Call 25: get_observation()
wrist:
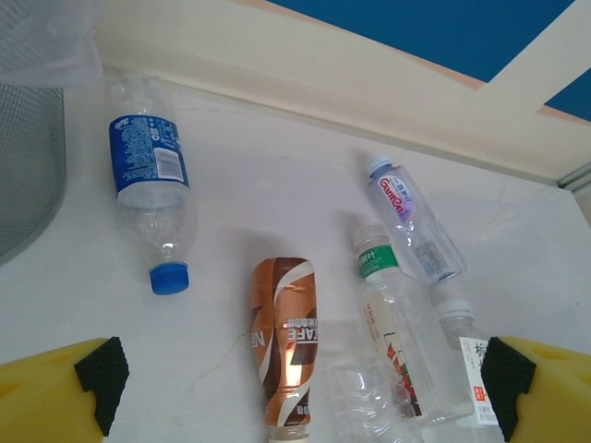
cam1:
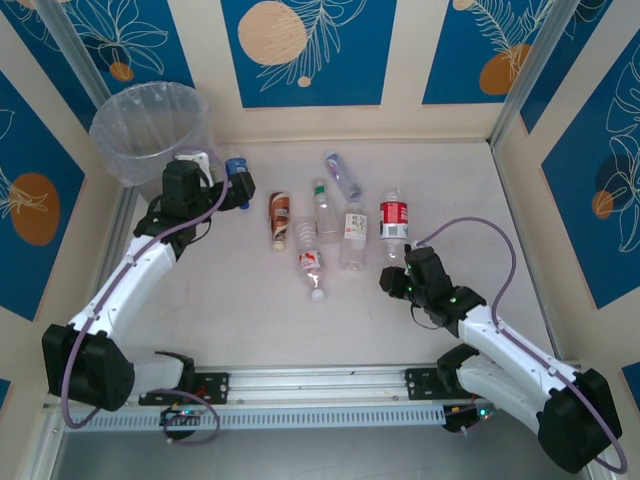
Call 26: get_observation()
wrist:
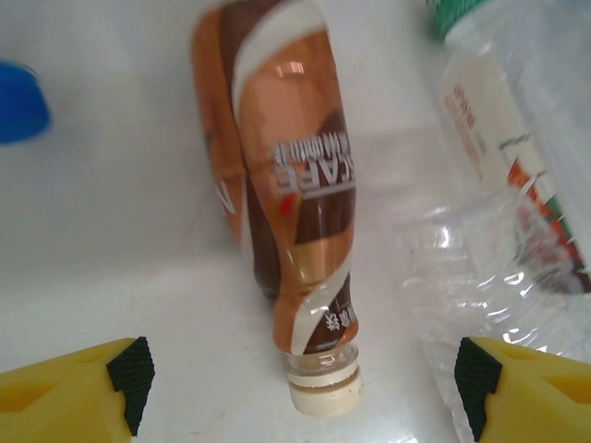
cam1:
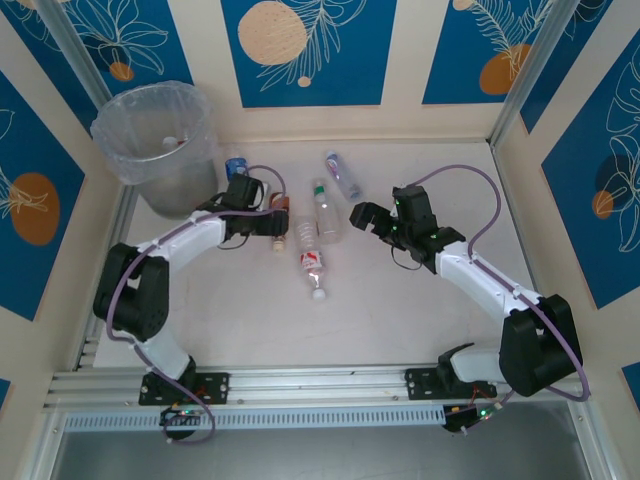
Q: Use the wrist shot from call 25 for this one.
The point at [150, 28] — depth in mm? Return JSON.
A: {"result_mm": 407}
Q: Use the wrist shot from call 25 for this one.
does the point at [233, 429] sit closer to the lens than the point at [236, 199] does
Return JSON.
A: {"result": true}
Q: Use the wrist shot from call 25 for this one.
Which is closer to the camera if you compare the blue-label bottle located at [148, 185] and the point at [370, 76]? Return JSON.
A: {"result": "blue-label bottle located at [148, 185]"}
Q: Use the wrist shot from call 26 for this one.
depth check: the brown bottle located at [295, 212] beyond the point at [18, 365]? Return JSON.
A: {"result": false}
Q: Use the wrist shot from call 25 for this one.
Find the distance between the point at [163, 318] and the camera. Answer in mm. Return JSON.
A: {"result_mm": 316}
